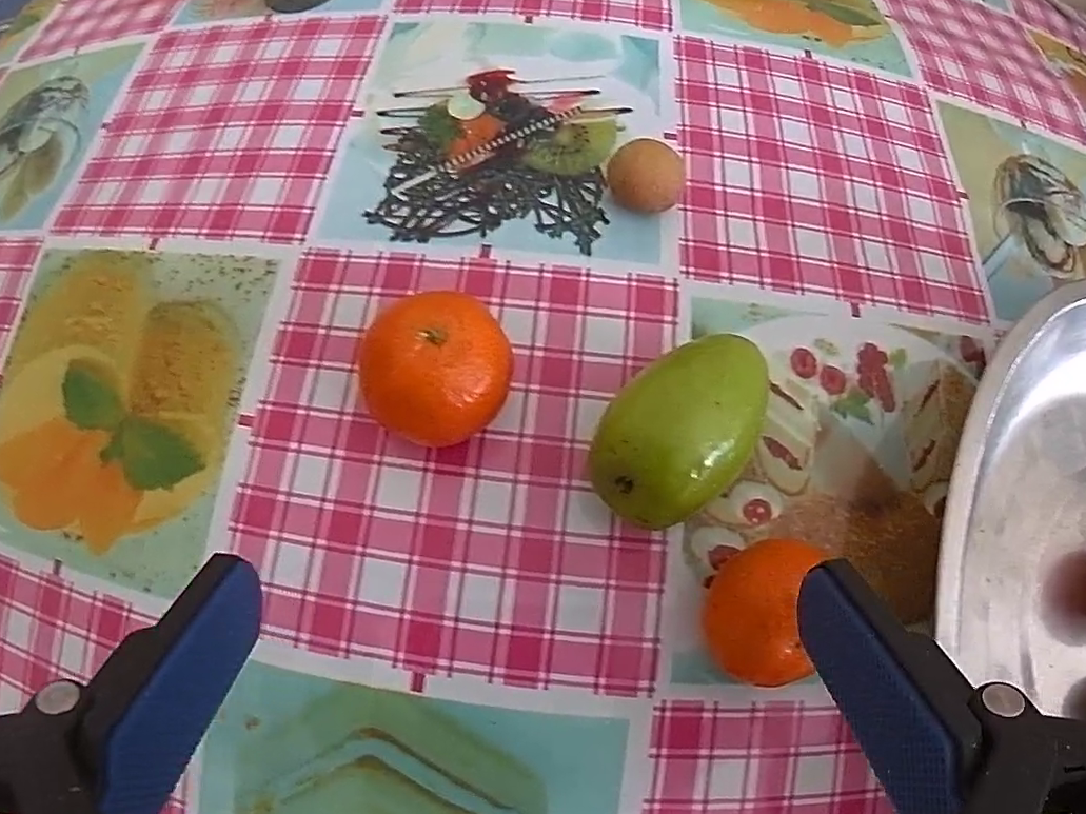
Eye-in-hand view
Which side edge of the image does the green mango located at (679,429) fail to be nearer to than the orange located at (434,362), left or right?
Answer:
left
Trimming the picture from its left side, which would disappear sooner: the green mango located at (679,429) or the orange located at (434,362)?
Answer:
the orange
